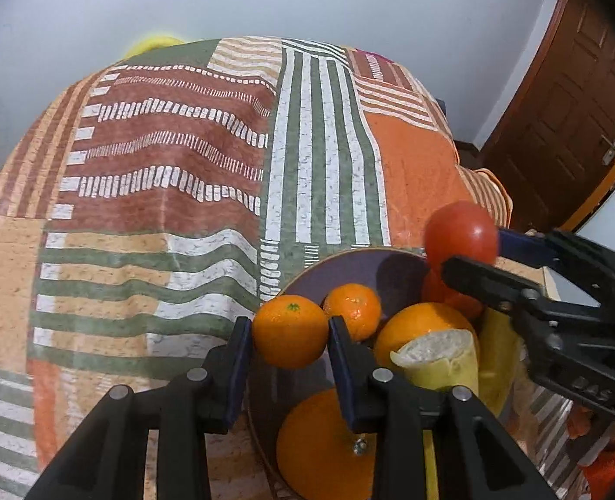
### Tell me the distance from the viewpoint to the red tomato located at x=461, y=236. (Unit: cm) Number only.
11.5

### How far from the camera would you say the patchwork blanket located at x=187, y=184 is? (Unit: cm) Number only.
16.8

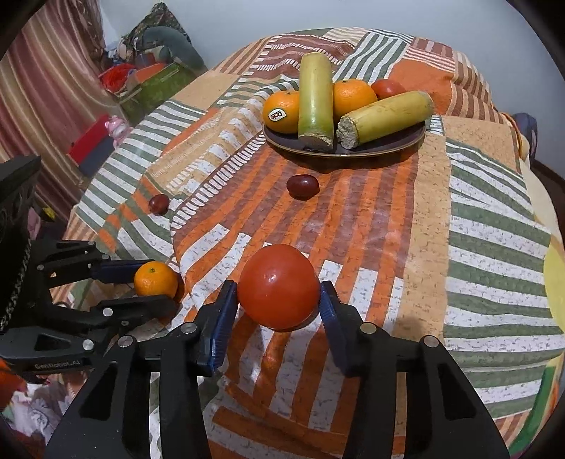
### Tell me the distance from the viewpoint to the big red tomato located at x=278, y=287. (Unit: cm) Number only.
10.2

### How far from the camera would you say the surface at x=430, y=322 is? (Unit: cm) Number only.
9.7

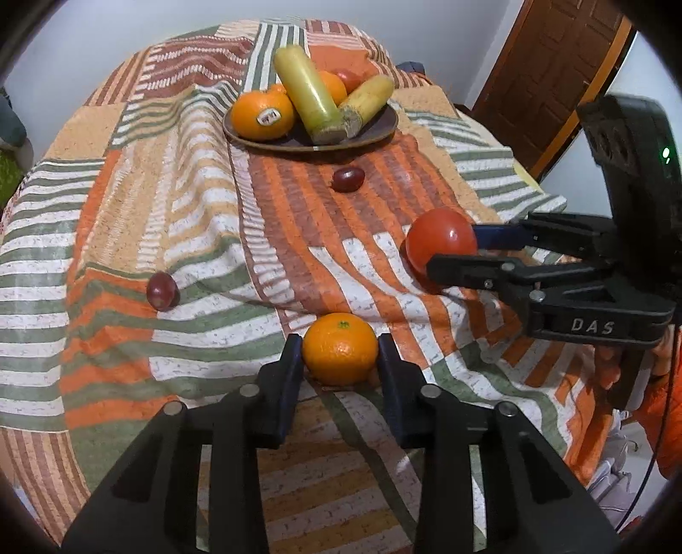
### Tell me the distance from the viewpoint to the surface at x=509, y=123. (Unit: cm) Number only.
144.1

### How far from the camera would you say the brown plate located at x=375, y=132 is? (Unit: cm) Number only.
22.9

